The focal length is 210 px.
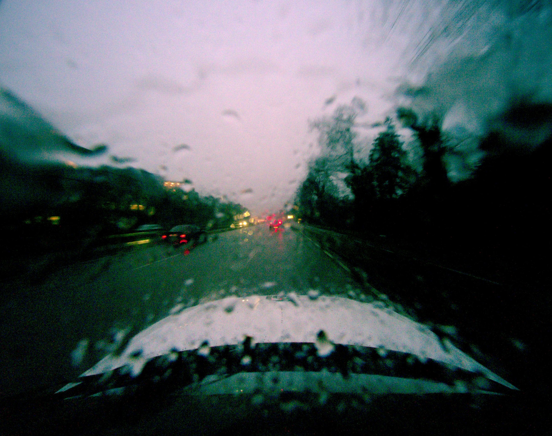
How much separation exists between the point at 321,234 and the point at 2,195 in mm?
37091

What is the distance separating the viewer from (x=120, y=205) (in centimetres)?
3542

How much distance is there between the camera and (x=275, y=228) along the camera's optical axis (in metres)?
26.2

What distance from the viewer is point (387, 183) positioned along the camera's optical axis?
35759mm

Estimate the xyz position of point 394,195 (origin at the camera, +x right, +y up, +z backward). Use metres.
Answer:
(19.69, 3.63, -35.40)

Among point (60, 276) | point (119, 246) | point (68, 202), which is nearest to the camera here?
point (60, 276)

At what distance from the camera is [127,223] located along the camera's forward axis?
126ft

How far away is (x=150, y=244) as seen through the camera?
11.7 metres

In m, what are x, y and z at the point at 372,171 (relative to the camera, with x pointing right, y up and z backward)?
(14.11, 6.90, -31.57)

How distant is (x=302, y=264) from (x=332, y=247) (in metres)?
4.31

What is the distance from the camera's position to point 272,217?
26281 mm

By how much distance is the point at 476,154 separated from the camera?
612 inches

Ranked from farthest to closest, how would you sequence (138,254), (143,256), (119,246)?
(119,246) > (138,254) > (143,256)

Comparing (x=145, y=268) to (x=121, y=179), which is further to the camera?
(x=121, y=179)

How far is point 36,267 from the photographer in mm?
7682

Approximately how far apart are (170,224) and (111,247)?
4.54 metres

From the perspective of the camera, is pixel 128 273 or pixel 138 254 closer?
pixel 128 273

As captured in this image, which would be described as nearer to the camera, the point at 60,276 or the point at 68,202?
the point at 60,276

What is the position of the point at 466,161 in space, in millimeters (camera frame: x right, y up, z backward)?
(12057, 3556, -13339)

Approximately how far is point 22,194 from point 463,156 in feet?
145

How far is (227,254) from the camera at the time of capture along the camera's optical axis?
29.8ft

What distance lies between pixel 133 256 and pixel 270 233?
58.6 feet

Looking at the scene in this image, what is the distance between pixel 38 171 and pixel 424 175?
134ft
